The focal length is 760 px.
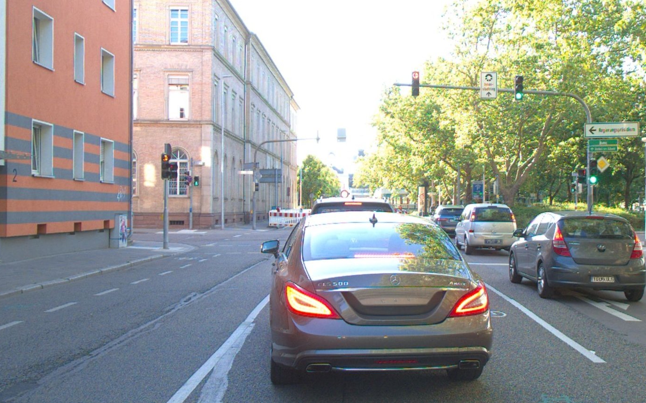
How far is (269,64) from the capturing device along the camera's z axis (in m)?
67.6

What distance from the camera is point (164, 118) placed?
44977 millimetres

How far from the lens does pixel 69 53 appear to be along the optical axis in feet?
72.4

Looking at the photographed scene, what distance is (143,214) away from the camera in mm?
44963

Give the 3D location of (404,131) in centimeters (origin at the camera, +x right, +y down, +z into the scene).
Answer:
(765, -623, 7056)

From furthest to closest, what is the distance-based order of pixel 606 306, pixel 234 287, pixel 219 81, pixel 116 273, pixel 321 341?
1. pixel 219 81
2. pixel 116 273
3. pixel 234 287
4. pixel 606 306
5. pixel 321 341

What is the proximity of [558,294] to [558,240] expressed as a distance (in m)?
0.88

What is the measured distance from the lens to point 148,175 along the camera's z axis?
148 ft

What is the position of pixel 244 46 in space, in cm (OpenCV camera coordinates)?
(-576, -1087, 5614)

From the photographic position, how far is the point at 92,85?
23901 millimetres

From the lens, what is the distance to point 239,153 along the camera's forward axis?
5429cm

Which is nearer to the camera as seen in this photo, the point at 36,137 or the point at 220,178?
the point at 36,137

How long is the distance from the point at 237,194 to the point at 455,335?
49040mm

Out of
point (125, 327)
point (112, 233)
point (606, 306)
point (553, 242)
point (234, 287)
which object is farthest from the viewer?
point (112, 233)

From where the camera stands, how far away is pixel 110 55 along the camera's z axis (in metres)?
25.6

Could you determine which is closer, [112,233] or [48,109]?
[48,109]

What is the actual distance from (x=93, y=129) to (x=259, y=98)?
129ft

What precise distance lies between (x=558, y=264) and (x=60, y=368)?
7935mm

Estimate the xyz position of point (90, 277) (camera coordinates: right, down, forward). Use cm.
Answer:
(-510, 160, 1716)

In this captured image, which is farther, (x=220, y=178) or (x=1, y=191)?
(x=220, y=178)

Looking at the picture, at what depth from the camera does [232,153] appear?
52175mm

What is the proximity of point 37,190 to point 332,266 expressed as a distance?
52.5ft

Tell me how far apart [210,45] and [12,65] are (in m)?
26.8
